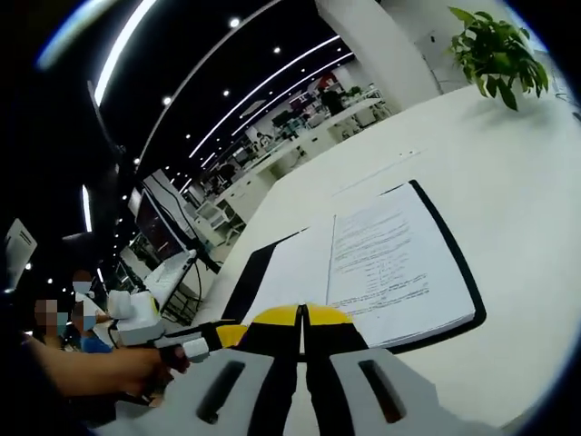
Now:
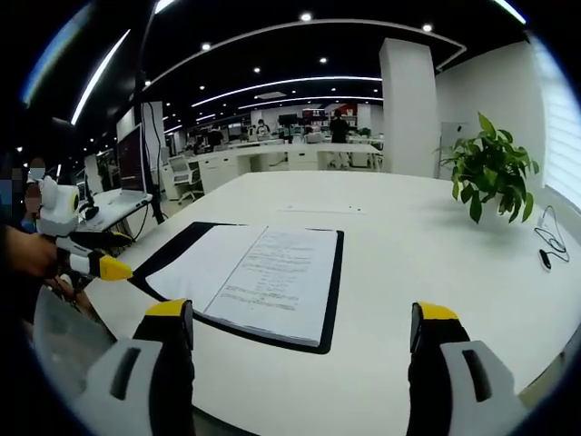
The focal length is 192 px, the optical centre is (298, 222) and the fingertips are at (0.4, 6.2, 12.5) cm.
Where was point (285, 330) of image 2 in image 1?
[432, 322]
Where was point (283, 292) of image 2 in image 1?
[404, 278]
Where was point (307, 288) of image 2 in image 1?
[426, 257]
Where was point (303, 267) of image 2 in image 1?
[406, 236]
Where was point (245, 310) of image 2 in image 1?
[371, 322]
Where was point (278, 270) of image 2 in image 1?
[380, 255]
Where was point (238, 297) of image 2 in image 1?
[353, 311]
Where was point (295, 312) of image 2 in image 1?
[430, 292]
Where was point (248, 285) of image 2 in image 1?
[357, 291]
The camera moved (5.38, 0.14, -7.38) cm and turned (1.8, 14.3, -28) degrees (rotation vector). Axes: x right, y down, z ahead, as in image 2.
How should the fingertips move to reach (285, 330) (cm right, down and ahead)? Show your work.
Match in image 1: (432, 322)
Lens distortion: too large to triangulate
Estimated depth ≈ 23.1 cm
Right of the camera ≈ -1.6 cm
Down from the camera ≈ 14.6 cm
From the fingertips = (right, down, depth) − fingertips = (-1.6, 14.6, 23.1) − (0.4, 6.2, 12.5) = (-2.0, 8.4, 10.6) cm
Between the fingers? no
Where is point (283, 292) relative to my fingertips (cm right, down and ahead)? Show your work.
Match in image 1: (404, 278)
Lens distortion: too large to triangulate
Estimated depth ≈ 29.5 cm
Right of the camera ≈ -2.3 cm
Down from the camera ≈ 11.4 cm
From the fingertips = (right, down, depth) − fingertips = (-2.3, 11.4, 29.5) − (0.4, 6.2, 12.5) = (-2.7, 5.2, 17.0) cm
Between the fingers? no
